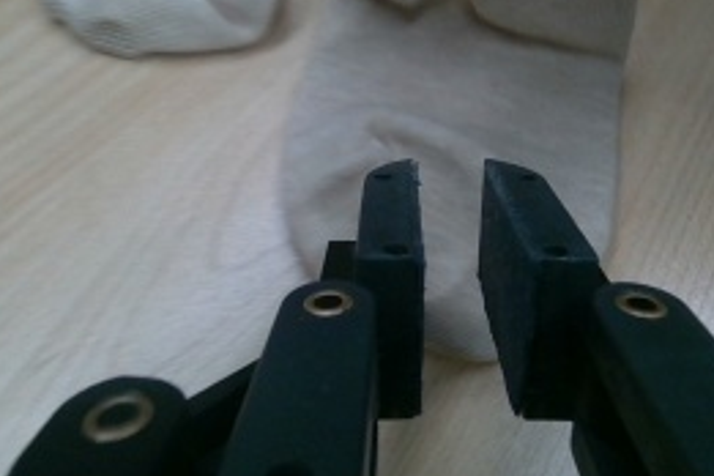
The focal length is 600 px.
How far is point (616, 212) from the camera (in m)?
0.141
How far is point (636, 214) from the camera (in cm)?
14.2
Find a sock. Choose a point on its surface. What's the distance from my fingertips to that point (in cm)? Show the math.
Where the fingertips would meet: pixel (442, 217), depth ~ 11.4 cm
Sock: pixel (477, 28), depth ~ 16.7 cm
Forward = object depth - fingertip depth = 16.7 - 11.4 = 5.3 cm
Right of the fingertips ~ 1.4 cm
Down from the fingertips ~ -4.9 cm
Straight-line distance = sqrt(forward**2 + right**2 + down**2) = sqrt(5.3**2 + 1.4**2 + (-4.9)**2) = 7.4 cm
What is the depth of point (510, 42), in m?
0.165
